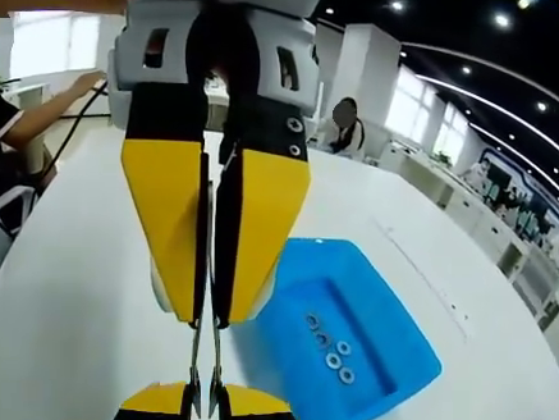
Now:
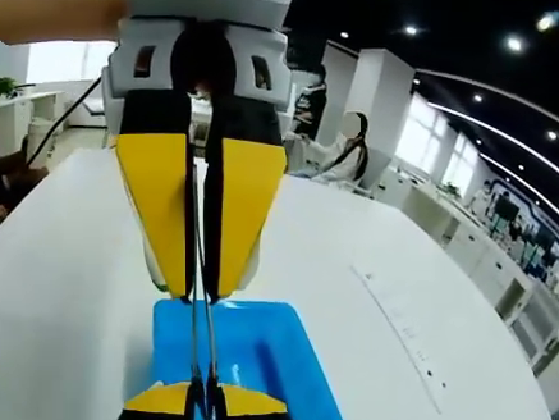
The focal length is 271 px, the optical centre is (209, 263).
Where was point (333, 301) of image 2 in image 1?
[367, 249]
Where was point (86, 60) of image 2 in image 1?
[70, 49]
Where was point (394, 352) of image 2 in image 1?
[423, 290]
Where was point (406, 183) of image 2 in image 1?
[398, 153]
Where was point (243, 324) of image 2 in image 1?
[315, 261]
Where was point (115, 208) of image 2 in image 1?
hidden
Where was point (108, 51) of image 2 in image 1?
[91, 40]
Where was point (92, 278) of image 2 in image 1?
hidden
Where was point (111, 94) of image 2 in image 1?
moved
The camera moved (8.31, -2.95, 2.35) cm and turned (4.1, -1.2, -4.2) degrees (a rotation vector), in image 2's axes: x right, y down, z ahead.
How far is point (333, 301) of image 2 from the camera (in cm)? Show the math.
Same point in image 1: (367, 249)
Lens distortion: too large to triangulate
Estimated depth: about 33.6 cm
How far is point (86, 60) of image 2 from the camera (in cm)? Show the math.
Same point in image 1: (70, 49)
Lens distortion: too large to triangulate
Estimated depth: about 301.8 cm
